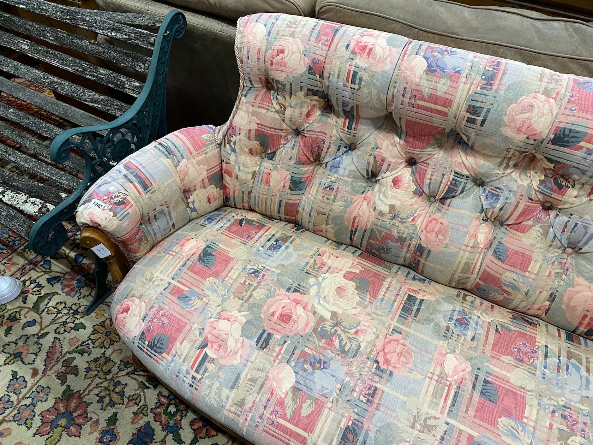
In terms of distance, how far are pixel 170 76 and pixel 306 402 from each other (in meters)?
1.30

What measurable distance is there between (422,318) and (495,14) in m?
0.75

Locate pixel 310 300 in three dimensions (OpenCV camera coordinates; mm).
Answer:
(36, 198, 984)

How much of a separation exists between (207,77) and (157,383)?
3.47 ft

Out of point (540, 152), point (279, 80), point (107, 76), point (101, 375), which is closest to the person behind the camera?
point (540, 152)

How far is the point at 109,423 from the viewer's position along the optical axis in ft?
3.69

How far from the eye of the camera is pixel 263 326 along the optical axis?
37.0 inches

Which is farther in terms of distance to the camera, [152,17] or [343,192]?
[152,17]

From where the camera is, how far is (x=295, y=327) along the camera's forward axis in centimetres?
94

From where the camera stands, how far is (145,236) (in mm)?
1065

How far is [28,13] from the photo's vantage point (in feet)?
5.89

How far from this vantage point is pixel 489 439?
2.52ft

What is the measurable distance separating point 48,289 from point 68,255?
15 centimetres

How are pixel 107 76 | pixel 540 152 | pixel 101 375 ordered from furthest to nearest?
1. pixel 107 76
2. pixel 101 375
3. pixel 540 152

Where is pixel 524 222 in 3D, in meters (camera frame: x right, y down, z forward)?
(0.53, 0.00, 0.89)

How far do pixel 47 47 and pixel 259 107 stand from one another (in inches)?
48.1

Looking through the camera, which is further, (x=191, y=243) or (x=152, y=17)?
(x=152, y=17)

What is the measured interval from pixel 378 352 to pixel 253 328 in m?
0.30

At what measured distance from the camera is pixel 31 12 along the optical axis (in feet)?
5.57

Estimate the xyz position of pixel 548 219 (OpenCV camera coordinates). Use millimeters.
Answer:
(569, -7, 868)

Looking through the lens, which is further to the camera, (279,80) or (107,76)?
(107,76)

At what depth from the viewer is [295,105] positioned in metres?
1.02

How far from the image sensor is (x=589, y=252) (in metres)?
0.84
